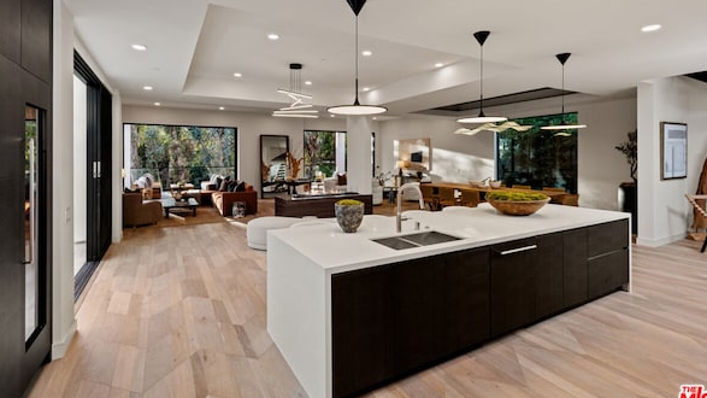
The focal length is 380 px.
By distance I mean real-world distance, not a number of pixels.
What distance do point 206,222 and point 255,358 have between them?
20.1 feet

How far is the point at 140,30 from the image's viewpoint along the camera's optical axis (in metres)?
3.44

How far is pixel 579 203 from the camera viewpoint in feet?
28.3

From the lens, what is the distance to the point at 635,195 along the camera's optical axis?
6803 mm

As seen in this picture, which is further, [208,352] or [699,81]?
[699,81]

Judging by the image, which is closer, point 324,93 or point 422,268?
point 422,268

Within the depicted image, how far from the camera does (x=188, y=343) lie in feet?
9.10

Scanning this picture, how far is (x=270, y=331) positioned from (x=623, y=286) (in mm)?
3477

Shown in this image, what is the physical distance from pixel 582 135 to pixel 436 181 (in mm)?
4291

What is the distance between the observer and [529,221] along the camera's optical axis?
331 cm

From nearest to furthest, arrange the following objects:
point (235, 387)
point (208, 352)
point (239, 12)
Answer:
1. point (235, 387)
2. point (208, 352)
3. point (239, 12)

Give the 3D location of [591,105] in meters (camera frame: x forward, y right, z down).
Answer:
(8.22, 4.99, -1.96)

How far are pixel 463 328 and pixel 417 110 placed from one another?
7078 millimetres

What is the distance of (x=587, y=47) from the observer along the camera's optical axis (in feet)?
13.9

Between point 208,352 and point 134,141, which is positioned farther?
point 134,141

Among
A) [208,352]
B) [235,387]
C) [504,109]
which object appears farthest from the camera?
[504,109]

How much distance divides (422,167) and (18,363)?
11116mm

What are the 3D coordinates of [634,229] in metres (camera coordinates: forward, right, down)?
(7.15, 5.11, 0.56)

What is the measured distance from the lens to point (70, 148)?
2.82m

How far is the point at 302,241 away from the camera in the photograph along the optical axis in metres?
2.46

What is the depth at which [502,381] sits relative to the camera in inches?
91.2

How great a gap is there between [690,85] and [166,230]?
31.4 ft

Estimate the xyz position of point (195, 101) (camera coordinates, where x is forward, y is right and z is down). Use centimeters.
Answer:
(794, -331, -203)
